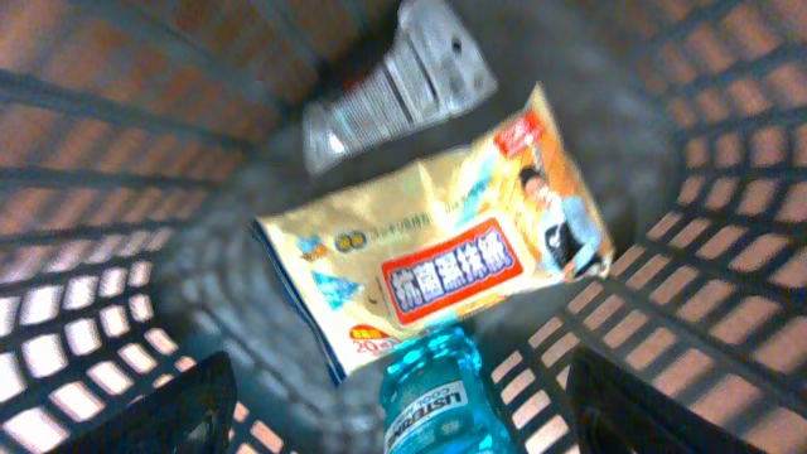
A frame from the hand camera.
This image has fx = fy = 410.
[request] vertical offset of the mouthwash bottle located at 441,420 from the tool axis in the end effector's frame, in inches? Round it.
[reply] It's 5 in down.
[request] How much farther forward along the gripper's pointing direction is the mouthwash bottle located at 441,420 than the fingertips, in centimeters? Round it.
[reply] 9 cm along the approach axis.
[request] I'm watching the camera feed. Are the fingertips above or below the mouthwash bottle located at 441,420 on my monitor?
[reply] The fingertips appear above the mouthwash bottle located at 441,420 in the photo.
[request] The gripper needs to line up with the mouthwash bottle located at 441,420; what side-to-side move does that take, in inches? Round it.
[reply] Best guess: 1 in right.
